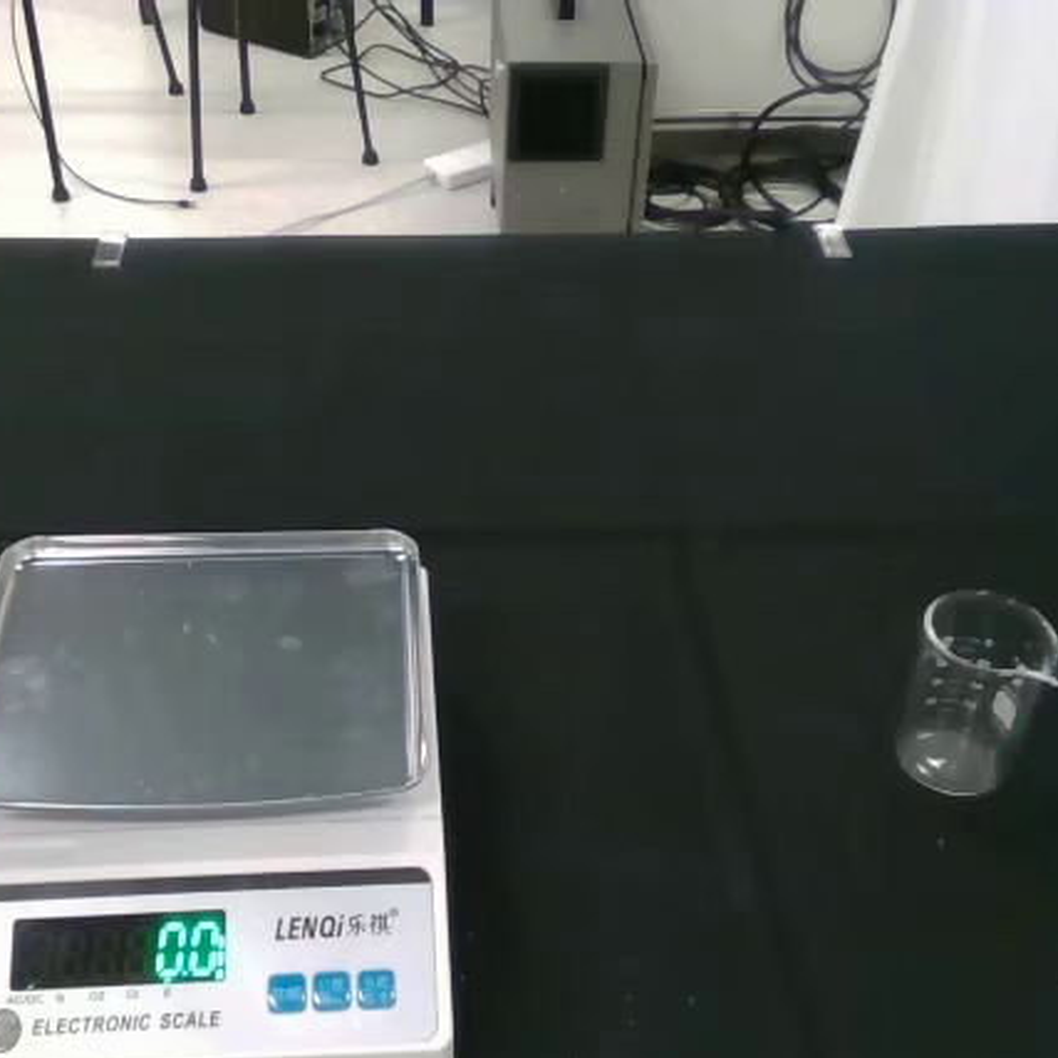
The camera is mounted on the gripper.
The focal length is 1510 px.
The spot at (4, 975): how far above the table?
It's 3.6 centimetres up.
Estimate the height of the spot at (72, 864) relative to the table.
Its height is 5.2 centimetres.
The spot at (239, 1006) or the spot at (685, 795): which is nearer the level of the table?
The spot at (685, 795) is lower.
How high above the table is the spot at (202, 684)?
It's 7.0 centimetres up.
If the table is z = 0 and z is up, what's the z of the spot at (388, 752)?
It's 7.1 centimetres up.
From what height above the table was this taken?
The camera is at 50.3 centimetres.
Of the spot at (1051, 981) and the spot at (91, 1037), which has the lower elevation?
It's the spot at (1051, 981).
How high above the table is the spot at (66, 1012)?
Its height is 3.0 centimetres.
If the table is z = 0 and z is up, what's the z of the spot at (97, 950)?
It's 4.0 centimetres up.
